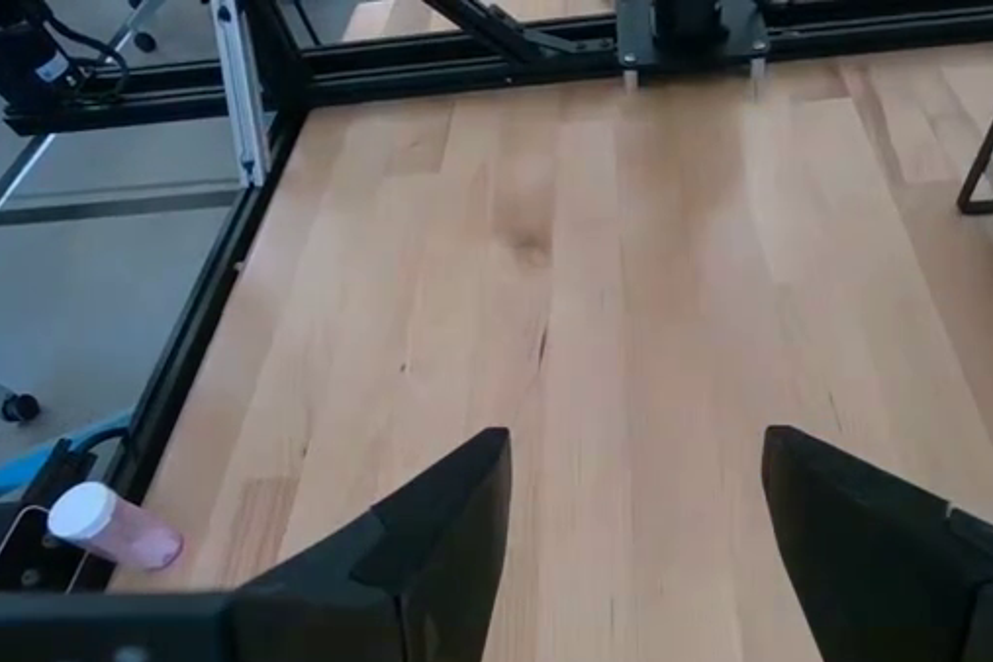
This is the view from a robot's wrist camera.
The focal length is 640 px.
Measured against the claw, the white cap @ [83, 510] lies left.
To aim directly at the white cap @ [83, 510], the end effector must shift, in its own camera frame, down.
